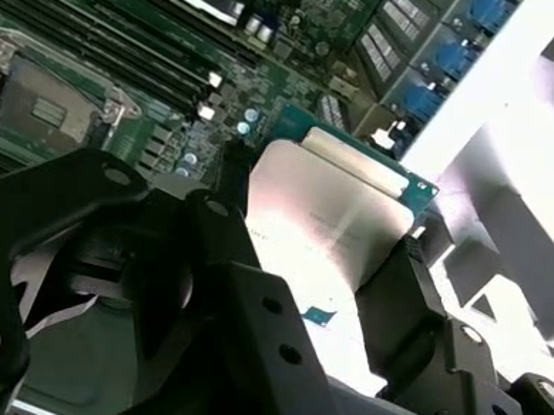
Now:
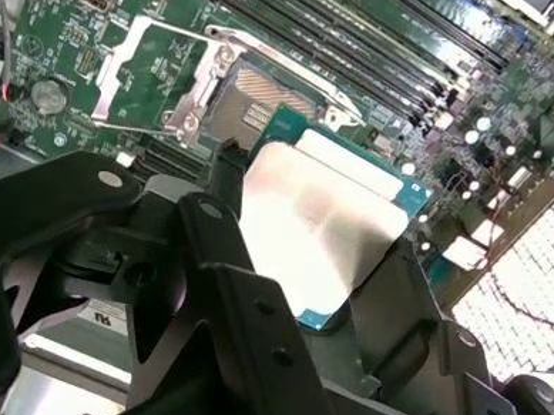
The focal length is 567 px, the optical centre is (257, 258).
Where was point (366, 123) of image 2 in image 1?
[147, 116]
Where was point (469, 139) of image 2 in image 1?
[241, 129]
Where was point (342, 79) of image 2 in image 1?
[114, 75]
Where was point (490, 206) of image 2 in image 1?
hidden
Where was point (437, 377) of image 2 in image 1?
on the gripper
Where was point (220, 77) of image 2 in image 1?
[2, 73]
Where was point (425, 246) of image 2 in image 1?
hidden
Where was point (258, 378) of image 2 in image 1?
on the gripper
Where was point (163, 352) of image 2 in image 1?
on the gripper
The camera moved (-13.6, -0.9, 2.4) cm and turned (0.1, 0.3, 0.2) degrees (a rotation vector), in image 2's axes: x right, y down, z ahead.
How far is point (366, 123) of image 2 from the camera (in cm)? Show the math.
Same point in image 1: (147, 116)
Lens distortion: small
Corrected for the turn = (147, 116) rotated by (-0.1, -0.3, -0.2) degrees = (143, 117)
Disparity in x = 143 - 366 = -223 px
Pixels from centre = 143 - 257 = -114 px
Depth = (focal length * move right - pixels from centre * move ahead) / disparity = (567 * (-13.6) - (-114) * 2.4) / (-223) = (-7711.2 - (-273.6)) / (-223) = -7437.6 / (-223) = 33.4 cm
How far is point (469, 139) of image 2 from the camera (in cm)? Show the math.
Same point in image 1: (241, 129)
Lens distortion: small
Corrected for the turn = (241, 129) rotated by (-0.1, -0.3, -0.2) degrees = (238, 130)
Disparity in x = 238 - 469 = -231 px
Pixels from centre = 238 - 257 = -19 px
Depth = (focal length * move right - pixels from centre * move ahead) / disparity = (567 * (-13.6) - (-19) * 2.4) / (-231) = (-7711.2 - (-45.6)) / (-231) = -7665.6 / (-231) = 33.2 cm
